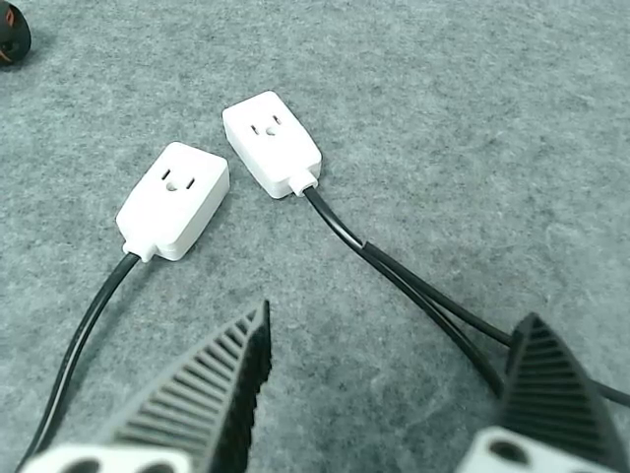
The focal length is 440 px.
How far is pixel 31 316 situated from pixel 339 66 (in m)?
0.194

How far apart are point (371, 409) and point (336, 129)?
0.136 m

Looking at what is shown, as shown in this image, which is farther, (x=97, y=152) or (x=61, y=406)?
(x=97, y=152)

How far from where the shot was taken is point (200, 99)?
0.753 ft

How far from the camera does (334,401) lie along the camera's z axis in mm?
171

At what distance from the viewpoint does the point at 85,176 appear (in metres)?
0.204

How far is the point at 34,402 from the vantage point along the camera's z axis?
0.544ft

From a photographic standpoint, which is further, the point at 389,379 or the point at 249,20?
the point at 249,20

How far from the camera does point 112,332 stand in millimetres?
178

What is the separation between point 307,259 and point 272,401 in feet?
0.196

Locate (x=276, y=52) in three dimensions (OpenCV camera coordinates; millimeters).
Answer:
(-21, -106, 254)

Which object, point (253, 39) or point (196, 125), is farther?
point (253, 39)

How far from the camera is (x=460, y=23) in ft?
0.916

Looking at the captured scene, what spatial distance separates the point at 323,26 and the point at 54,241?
0.188m

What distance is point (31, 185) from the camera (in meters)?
0.201

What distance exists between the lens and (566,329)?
0.192 meters

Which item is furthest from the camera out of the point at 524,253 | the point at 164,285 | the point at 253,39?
the point at 253,39

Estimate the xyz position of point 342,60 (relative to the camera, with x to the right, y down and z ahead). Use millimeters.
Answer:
(17, -101, 252)

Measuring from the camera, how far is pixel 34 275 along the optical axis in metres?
0.186

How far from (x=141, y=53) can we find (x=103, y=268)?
0.413ft

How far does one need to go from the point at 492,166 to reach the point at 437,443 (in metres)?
0.135

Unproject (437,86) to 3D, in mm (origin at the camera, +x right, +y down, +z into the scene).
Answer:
(69, -84, 246)

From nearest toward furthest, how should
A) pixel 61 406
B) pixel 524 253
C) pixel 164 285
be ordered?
pixel 61 406 < pixel 164 285 < pixel 524 253
